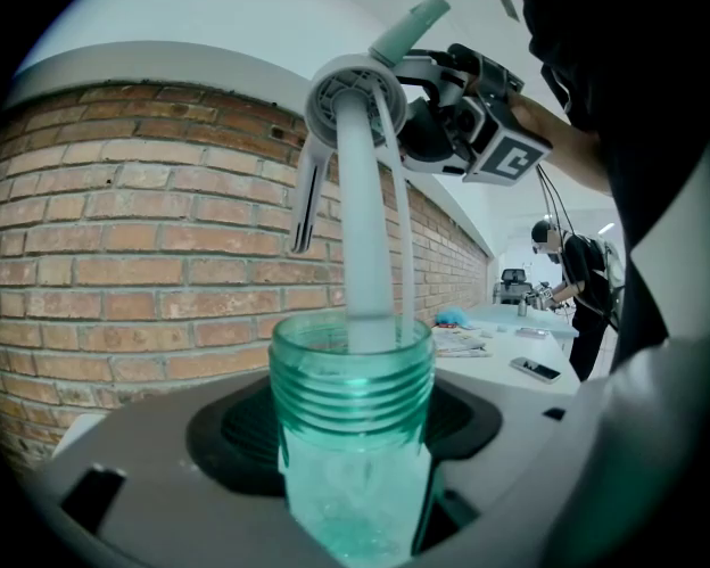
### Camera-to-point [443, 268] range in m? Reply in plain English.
Estimated at 0.975 metres.

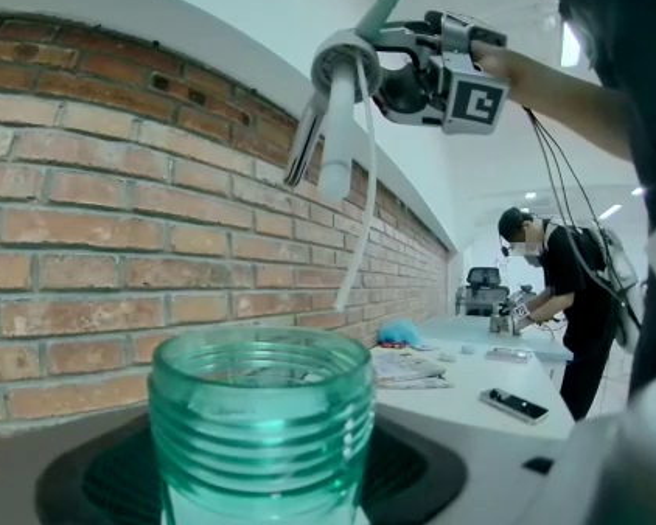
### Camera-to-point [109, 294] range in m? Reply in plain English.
Estimated at 0.226 metres.

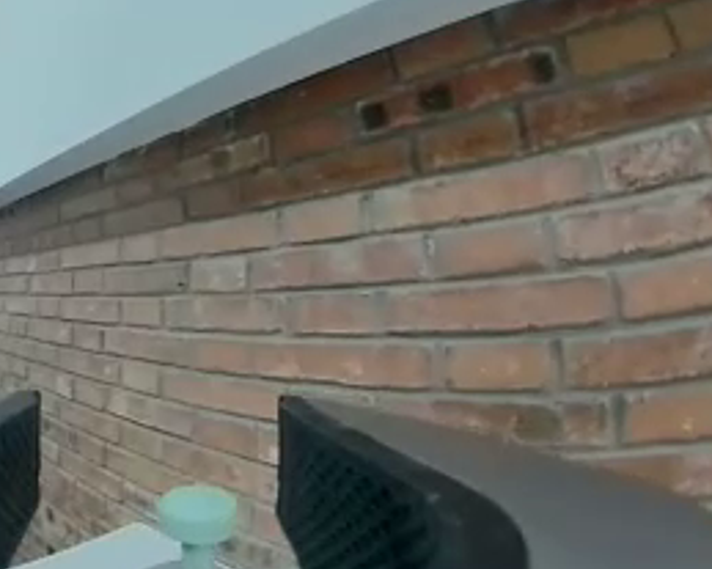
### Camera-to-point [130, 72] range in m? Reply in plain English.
Estimated at 0.475 metres.

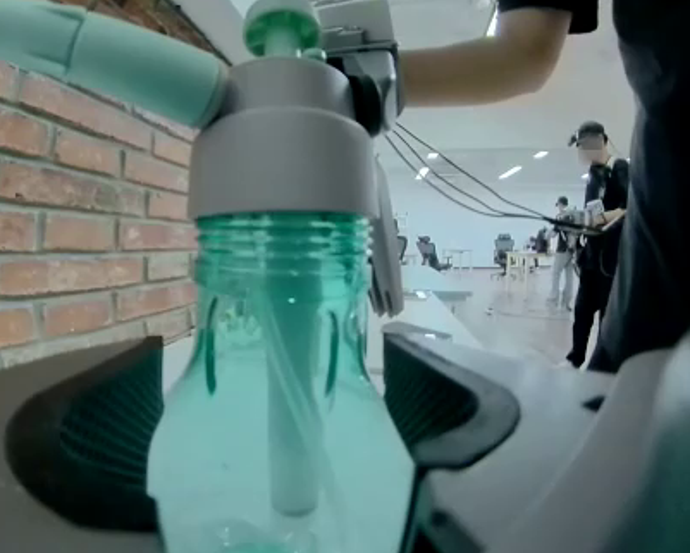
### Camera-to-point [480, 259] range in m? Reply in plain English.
Estimated at 4.951 metres.

